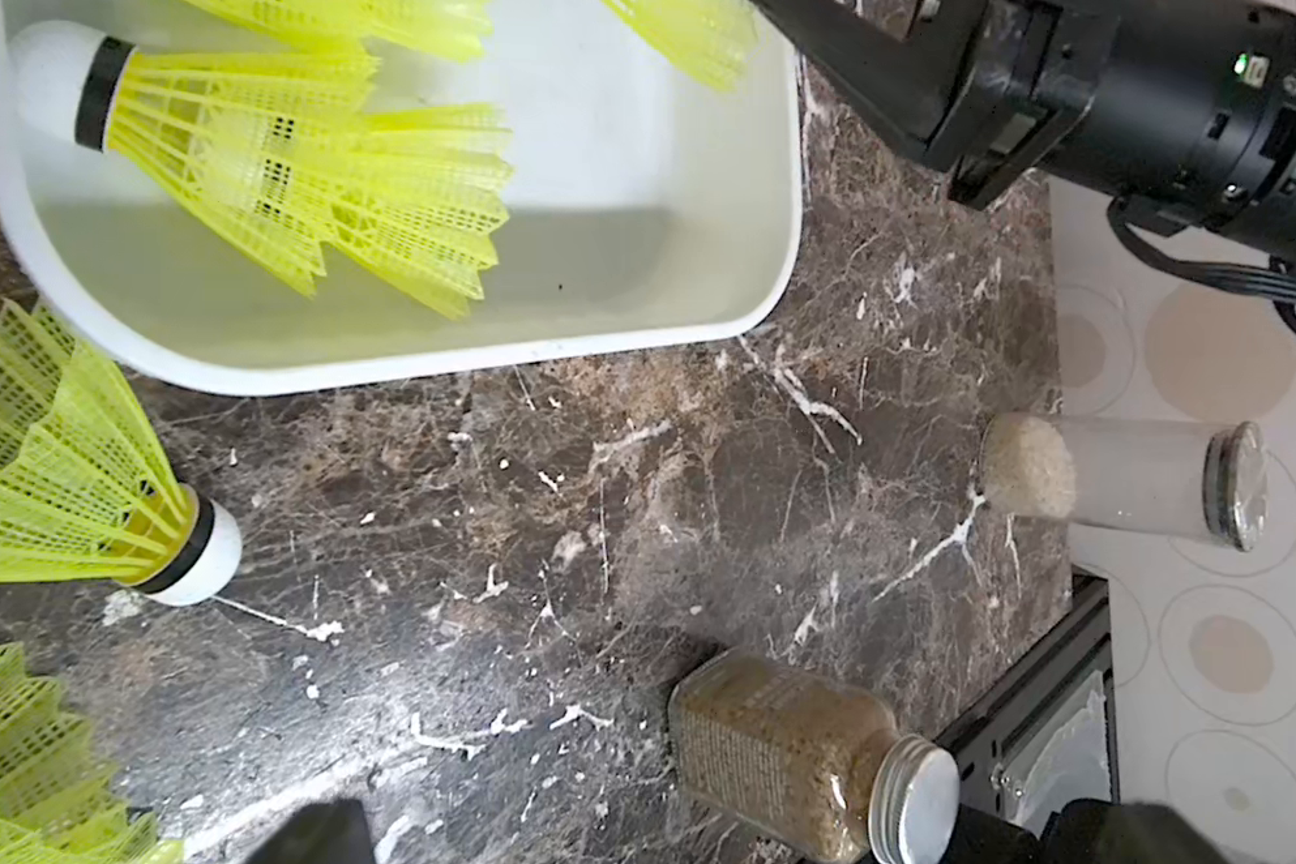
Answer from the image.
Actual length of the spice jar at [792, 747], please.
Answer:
About 4.7 inches
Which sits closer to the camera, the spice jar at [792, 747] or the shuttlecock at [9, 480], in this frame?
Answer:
The shuttlecock
